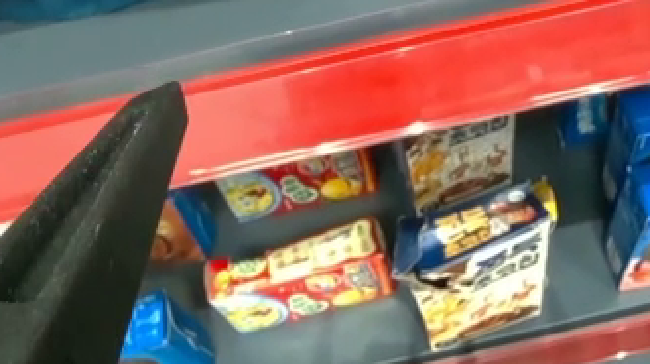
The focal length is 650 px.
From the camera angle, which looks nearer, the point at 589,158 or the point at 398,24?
the point at 398,24

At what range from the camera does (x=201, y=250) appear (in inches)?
22.44

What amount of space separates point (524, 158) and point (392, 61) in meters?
0.40

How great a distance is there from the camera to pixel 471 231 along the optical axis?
1.379 feet

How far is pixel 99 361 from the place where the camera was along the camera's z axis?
0.303 ft

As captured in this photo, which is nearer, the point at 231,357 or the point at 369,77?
the point at 369,77

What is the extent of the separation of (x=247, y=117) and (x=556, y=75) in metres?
0.11

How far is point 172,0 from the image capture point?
0.24 m

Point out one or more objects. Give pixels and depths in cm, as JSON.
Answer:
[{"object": "red edge strip", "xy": [404, 79], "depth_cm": 22.2}]

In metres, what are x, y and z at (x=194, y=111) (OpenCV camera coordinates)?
(-0.044, -0.025, 0.225)

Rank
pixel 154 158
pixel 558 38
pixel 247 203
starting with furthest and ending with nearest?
pixel 247 203 > pixel 558 38 > pixel 154 158

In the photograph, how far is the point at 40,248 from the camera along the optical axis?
9.0 cm

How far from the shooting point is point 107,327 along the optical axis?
0.09 metres

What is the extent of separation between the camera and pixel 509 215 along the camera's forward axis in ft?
1.37

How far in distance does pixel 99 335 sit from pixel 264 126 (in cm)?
14.3

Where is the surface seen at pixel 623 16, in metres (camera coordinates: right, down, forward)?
(0.105, -0.058, 0.215)

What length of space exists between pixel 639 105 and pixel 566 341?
0.20 m

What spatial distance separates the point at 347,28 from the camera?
22.0cm
